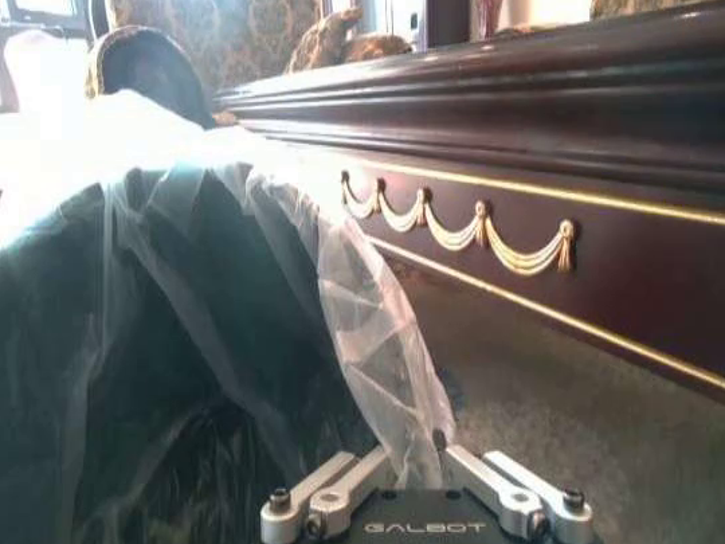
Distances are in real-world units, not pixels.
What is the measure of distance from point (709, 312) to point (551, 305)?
0.14 meters

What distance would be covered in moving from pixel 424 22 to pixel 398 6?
556mm

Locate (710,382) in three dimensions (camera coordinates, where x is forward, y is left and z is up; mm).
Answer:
(335, -282, -67)

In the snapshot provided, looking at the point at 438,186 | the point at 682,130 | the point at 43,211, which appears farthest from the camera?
the point at 438,186

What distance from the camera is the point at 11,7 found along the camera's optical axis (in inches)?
132.99

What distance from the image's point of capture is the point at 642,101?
1.077 feet

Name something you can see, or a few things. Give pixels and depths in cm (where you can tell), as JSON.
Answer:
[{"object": "trash bin", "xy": [116, 413]}, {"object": "table", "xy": [599, 169], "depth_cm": 37.5}]

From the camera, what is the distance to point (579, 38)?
344mm

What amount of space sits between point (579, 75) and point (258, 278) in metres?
0.29

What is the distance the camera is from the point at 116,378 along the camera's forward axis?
0.20 m

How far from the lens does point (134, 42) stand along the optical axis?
4.770ft

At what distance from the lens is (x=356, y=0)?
3.85 m

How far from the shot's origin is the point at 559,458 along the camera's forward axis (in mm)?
744

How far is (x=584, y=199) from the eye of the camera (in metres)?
0.39

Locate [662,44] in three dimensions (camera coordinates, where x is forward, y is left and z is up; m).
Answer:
(0.300, -0.210, 0.119)

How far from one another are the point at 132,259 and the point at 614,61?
34.1cm

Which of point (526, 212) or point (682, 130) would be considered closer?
point (682, 130)

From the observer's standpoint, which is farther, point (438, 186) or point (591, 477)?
point (591, 477)
